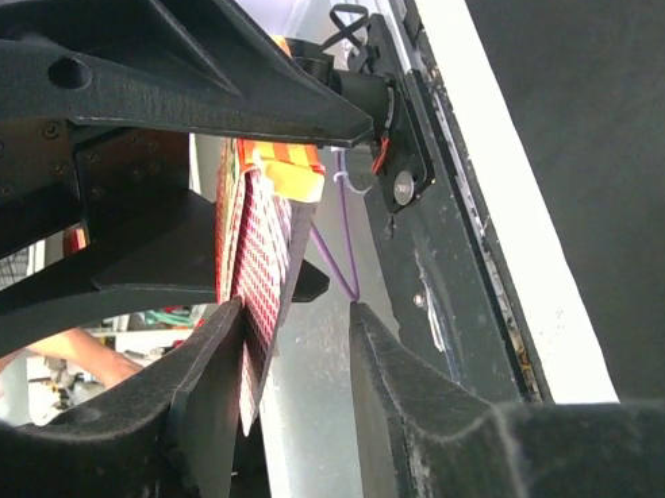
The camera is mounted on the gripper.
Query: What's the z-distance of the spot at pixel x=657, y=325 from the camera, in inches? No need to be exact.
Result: 11
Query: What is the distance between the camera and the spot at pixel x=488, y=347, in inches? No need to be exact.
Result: 16
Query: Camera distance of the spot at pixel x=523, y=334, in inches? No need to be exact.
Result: 14
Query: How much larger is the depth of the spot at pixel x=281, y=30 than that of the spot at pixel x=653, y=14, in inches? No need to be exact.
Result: 19
